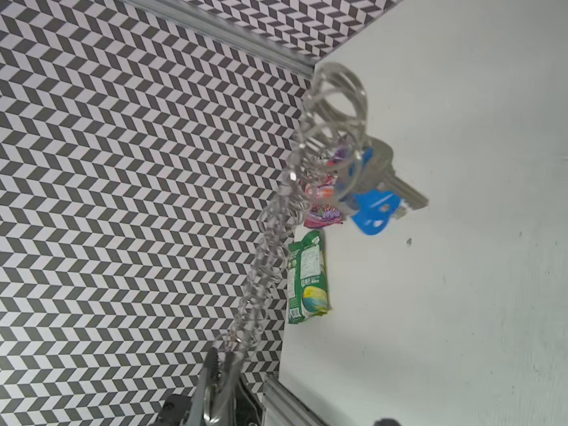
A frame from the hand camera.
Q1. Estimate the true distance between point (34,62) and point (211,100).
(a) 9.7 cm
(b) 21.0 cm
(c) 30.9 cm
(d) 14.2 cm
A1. c

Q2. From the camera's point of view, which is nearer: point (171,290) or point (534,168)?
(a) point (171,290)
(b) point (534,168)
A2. b

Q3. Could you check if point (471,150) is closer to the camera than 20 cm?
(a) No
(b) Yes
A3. a

